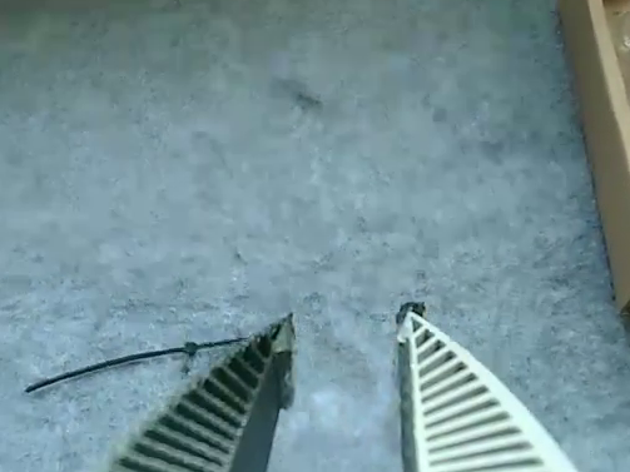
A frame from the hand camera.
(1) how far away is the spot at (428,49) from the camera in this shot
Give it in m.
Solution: 0.274
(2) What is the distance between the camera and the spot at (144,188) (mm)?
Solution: 275
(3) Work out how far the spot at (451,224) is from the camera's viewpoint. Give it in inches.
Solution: 9.2
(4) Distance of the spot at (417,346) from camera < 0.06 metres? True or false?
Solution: False
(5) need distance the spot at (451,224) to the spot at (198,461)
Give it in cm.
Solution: 16.7
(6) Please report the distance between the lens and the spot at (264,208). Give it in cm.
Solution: 25.6
